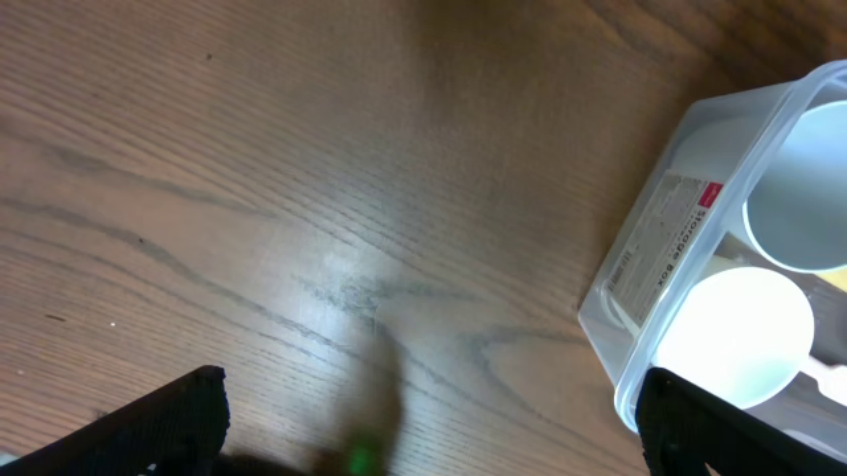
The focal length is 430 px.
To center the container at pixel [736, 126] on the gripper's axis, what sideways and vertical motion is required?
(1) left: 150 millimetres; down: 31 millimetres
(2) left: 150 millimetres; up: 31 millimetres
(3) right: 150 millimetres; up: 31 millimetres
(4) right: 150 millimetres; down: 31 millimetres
3
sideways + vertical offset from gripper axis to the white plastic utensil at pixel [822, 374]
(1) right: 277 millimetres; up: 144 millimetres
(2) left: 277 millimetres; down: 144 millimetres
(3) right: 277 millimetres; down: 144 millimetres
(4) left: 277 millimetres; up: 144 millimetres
3
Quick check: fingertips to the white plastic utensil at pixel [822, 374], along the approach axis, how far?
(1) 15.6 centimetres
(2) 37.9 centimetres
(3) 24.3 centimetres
1
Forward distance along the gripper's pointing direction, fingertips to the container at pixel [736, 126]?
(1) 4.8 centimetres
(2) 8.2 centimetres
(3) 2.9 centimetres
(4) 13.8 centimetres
4
